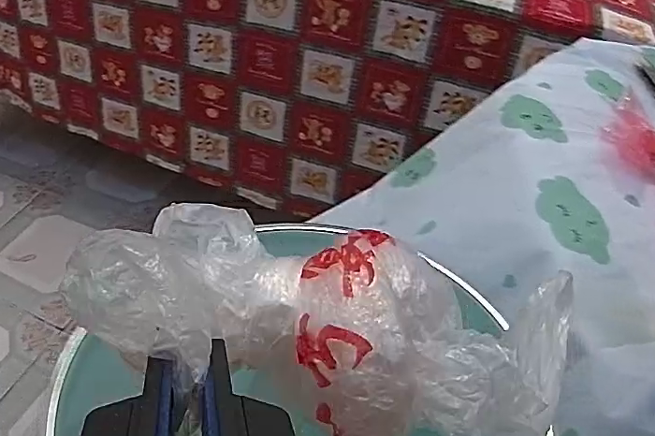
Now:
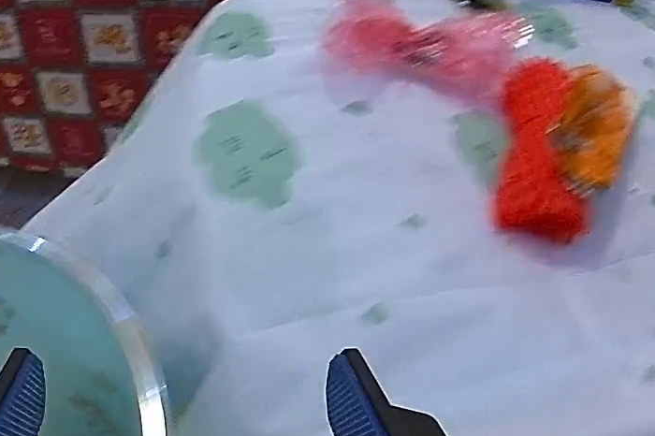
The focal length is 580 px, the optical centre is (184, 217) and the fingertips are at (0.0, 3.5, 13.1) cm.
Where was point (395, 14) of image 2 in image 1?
[654, 130]
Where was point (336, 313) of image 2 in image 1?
[651, 343]
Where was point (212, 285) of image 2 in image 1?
[575, 312]
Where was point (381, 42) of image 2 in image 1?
[646, 151]
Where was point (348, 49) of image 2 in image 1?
[622, 150]
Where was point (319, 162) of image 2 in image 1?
[620, 236]
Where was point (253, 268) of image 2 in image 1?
[598, 304]
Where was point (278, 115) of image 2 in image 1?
[586, 193]
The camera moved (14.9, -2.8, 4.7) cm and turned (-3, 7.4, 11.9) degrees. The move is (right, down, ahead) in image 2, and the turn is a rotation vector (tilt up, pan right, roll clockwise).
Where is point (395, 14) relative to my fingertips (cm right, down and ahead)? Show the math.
Same point in image 1: (654, 130)
Lens distortion: too large to triangulate
Depth by eye ≈ 28.7 cm
Right of the camera ≈ 11.5 cm
Down from the camera ≈ -11.0 cm
Offset = (right, down, depth) - fingertips = (11.5, -11.0, 28.7) - (0.0, 3.5, 13.1) = (11.5, -14.5, 15.6) cm
Between the fingers? no
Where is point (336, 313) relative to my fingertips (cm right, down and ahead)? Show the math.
Same point in image 1: (651, 343)
Lens distortion: too large to triangulate
Depth by eye ≈ 18.5 cm
Right of the camera ≈ 5.0 cm
Down from the camera ≈ 3.2 cm
Offset = (right, down, depth) - fingertips = (5.0, 3.2, 18.5) - (0.0, 3.5, 13.1) = (5.0, -0.3, 5.4) cm
Between the fingers? no
